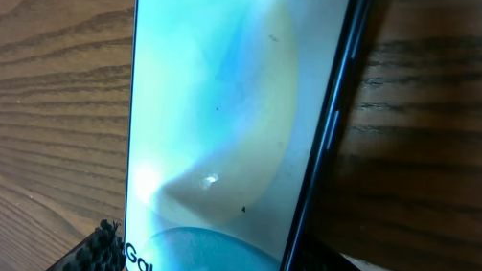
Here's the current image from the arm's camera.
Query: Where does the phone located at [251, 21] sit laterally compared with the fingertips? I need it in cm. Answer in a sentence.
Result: Measured sideways from the fingers, the position of the phone is 1.1 centimeters right.
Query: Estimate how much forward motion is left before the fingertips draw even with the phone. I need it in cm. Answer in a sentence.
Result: Looking down the gripper's axis, the fingertips are behind the phone by 1.9 centimeters.
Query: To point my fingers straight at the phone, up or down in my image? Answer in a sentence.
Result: For the fingers to point right at the phone, the wrist-cam view says move up.
